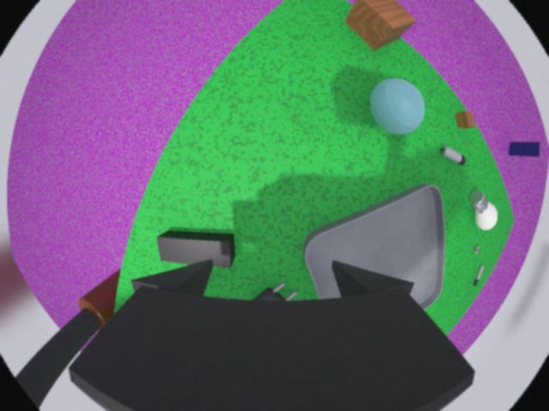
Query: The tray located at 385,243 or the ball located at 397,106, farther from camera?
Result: That would be the tray.
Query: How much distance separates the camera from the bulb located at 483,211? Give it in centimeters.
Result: About 16.2 cm from the camera.
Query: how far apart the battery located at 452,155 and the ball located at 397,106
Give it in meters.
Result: 0.130 m or so.
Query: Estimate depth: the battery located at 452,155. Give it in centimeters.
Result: 16.6 cm.
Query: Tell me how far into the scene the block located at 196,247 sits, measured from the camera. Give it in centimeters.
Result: I'd say 17.3 cm.
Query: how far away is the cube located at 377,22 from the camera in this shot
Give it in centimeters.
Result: About 11.5 cm.
